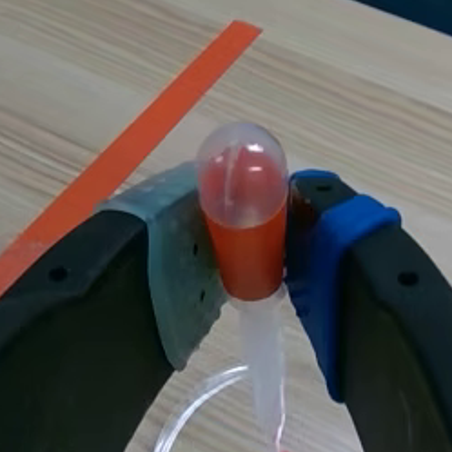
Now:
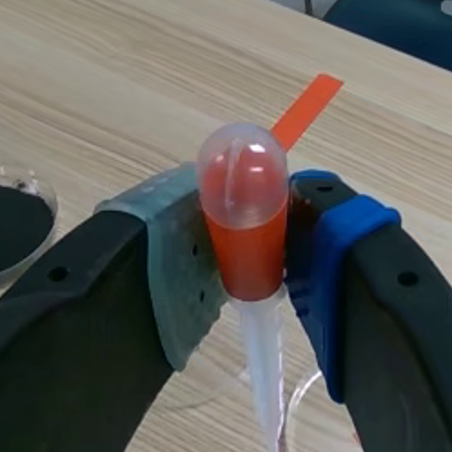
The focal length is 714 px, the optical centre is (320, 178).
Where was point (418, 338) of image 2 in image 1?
on the gripper
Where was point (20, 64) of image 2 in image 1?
out of view
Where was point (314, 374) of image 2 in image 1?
[198, 397]
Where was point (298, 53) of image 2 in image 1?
out of view
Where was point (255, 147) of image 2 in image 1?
moved
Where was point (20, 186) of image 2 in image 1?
out of view
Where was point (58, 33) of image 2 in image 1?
out of view
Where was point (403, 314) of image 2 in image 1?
on the gripper
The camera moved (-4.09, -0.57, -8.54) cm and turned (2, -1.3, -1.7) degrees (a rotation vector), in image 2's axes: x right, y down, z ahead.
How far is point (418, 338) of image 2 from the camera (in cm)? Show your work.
In image 1: it moves with the camera, so can't triangulate
Depth: about 7.5 cm
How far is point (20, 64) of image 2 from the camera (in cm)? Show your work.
In image 1: out of view, so can't triangulate
Depth: about 49.2 cm
